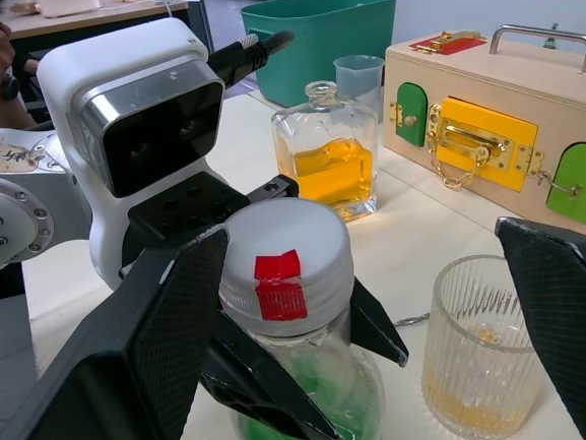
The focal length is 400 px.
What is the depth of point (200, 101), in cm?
12.6
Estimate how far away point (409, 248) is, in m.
0.39
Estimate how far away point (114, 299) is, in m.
0.07
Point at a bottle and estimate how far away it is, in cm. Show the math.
Location: (326, 136)
Edge pixels: (276, 151), (376, 151)
Span in the image = 376 - 276 = 100 px
Actual span ≈ 9.6 cm
Depth = focal length · actual span / span in the image = 400 · 9.6 / 100 = 38.4 cm
